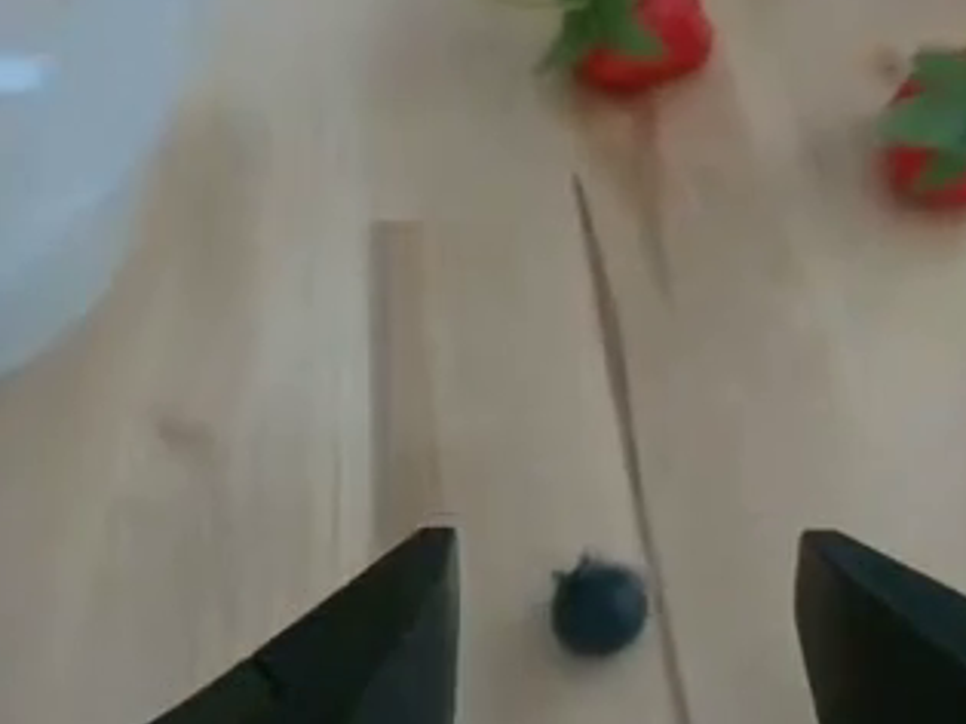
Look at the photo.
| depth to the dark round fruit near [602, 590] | 15 cm |
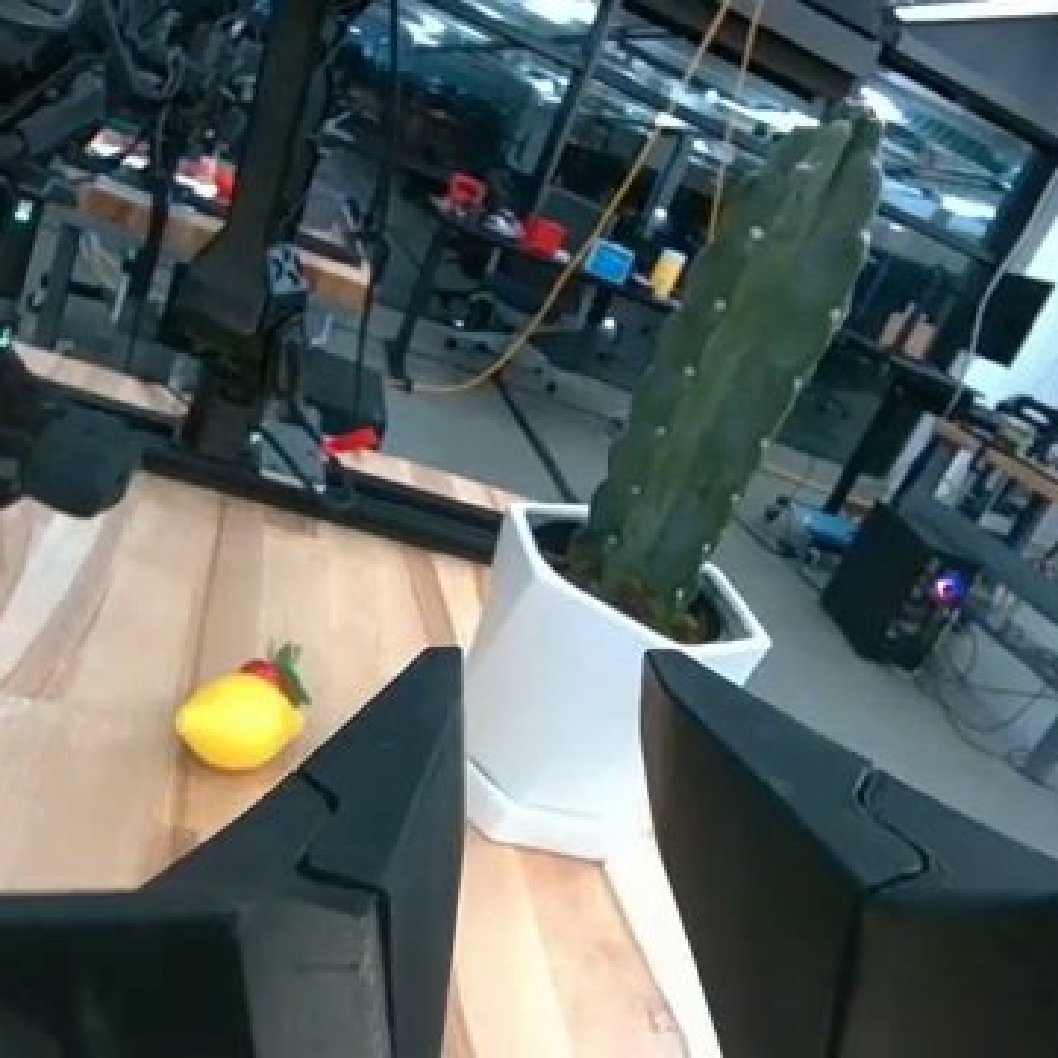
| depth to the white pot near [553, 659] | 44 cm |
